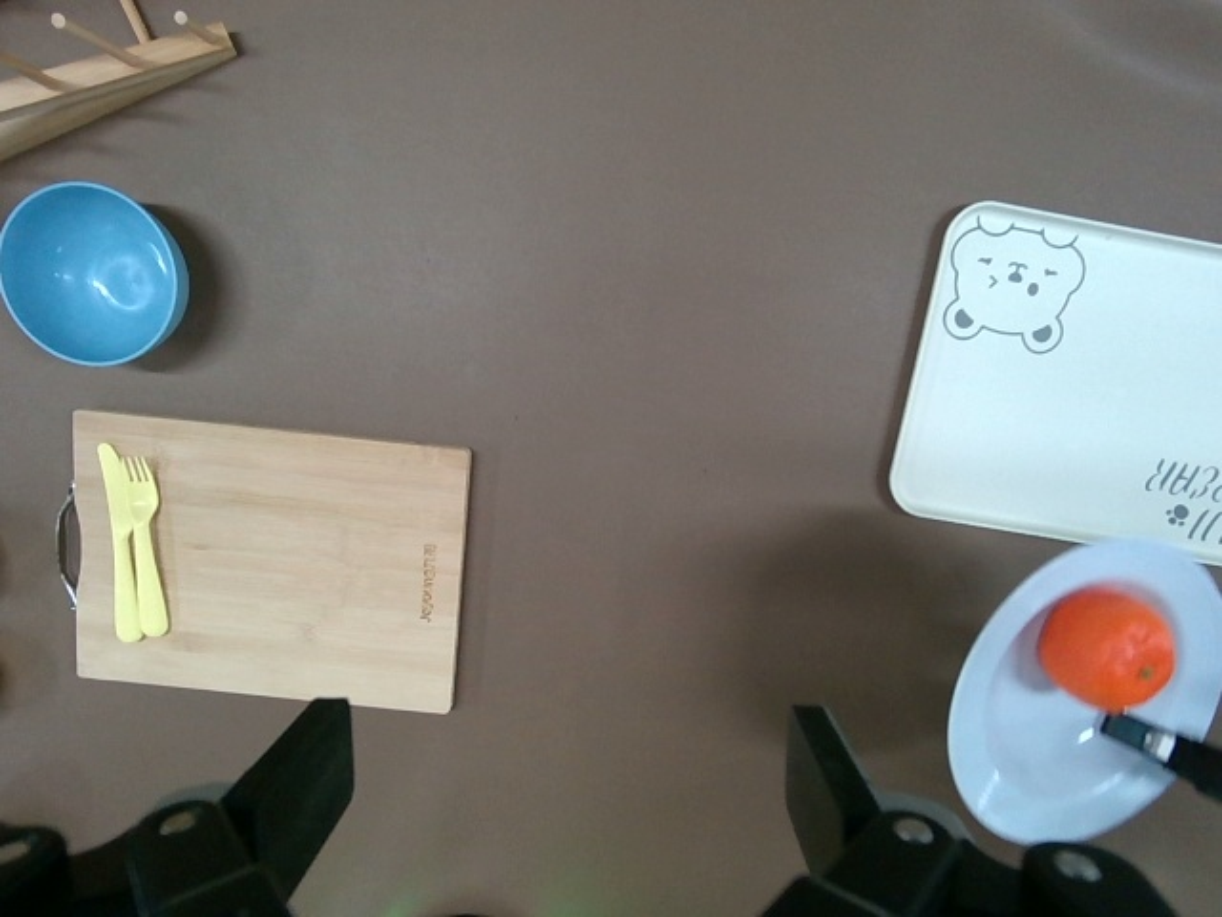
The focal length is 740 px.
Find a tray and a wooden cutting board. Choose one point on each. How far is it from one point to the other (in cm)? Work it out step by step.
Tray: pixel (1058, 421), depth ≈ 63.5 cm
Wooden cutting board: pixel (312, 549), depth ≈ 63.1 cm
Offset in the image plane ≈ 65.2 cm
Depth offset = 63.5 − 63.1 = 0.4 cm
Distance = √(offset in the image plane² + depth offset²) = √(65.2² + 0.4²) = 65.2 cm
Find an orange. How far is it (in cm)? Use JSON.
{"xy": [1127, 631], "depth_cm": 47.0}
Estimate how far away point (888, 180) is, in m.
0.604
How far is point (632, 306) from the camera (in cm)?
61.6
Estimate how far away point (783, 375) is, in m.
0.628
